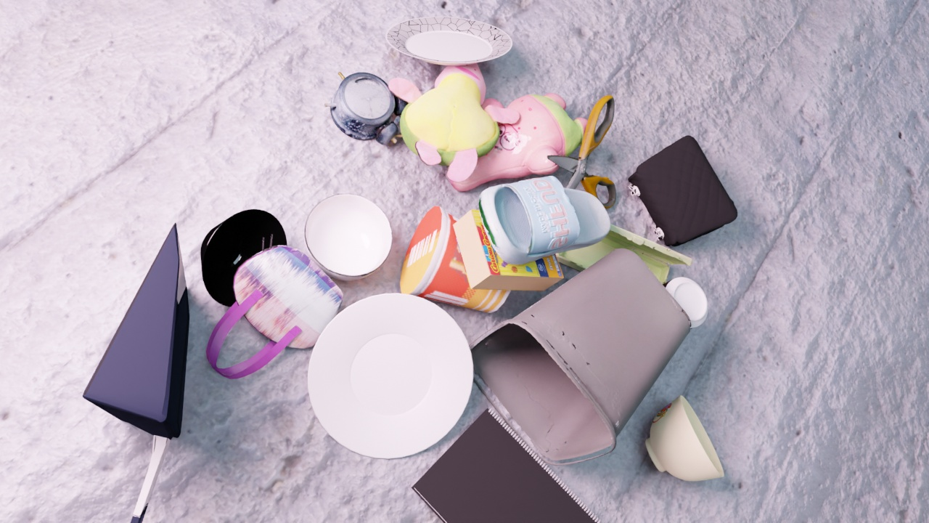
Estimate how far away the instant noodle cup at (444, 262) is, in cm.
89.3
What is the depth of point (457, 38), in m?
0.994
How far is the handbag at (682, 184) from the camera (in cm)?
107.5
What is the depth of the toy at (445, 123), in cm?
94.9
